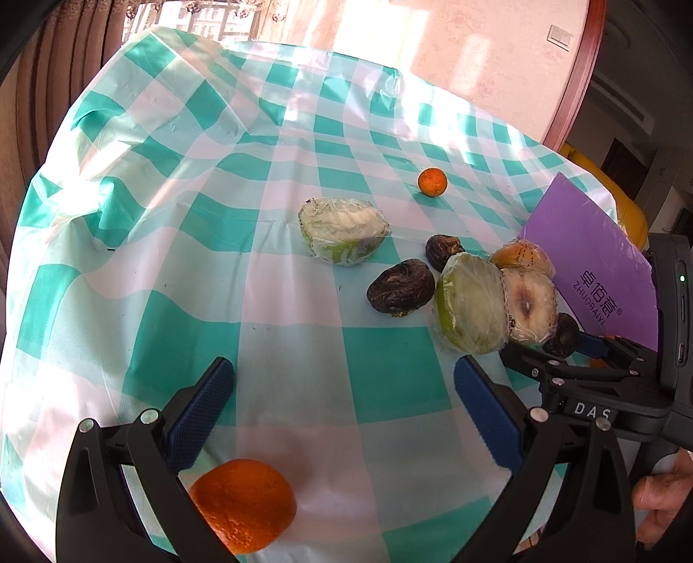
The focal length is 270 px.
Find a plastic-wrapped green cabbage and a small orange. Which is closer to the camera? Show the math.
Plastic-wrapped green cabbage: pixel (342, 231), depth ≈ 15.6 cm
Small orange: pixel (432, 180), depth ≈ 29.9 cm
Depths: 15.6 < 29.9
Closer to the camera: plastic-wrapped green cabbage
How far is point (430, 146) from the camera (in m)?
0.50
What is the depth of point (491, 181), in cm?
48.6
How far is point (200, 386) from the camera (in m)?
0.08
